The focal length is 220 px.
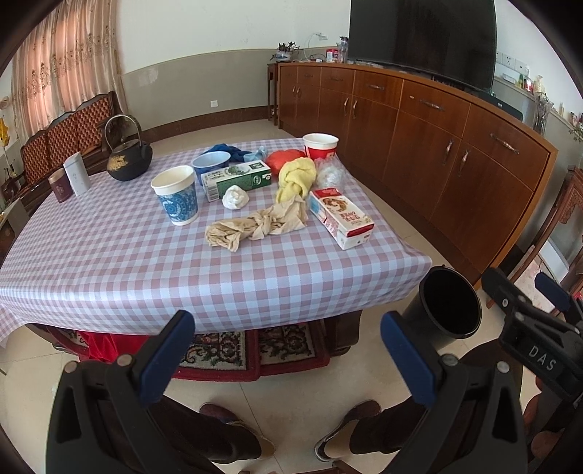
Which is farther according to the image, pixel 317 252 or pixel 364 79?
pixel 364 79

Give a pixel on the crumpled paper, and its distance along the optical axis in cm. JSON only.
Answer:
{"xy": [254, 227], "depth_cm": 30.8}

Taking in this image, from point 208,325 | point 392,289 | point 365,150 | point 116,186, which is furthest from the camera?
point 365,150

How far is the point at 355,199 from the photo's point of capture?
398 millimetres

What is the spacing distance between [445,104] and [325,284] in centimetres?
96.2

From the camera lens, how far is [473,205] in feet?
2.193

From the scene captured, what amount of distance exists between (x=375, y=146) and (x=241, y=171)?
3.396 ft

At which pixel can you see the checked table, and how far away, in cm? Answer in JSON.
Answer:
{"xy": [109, 255], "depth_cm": 29.8}

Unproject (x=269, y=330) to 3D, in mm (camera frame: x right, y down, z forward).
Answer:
(-43, 227, 582)

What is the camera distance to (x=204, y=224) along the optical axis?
0.351 m

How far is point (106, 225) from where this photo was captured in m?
0.357

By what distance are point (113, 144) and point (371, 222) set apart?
244.6 cm

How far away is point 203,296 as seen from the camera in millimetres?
269

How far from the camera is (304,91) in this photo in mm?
1522

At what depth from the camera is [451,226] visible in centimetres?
81.5

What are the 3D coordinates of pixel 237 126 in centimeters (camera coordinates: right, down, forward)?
(-55.9, -144.6, 232.0)

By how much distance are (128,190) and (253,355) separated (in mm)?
533

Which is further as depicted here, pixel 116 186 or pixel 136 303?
pixel 116 186

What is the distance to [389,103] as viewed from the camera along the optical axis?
34.62 inches
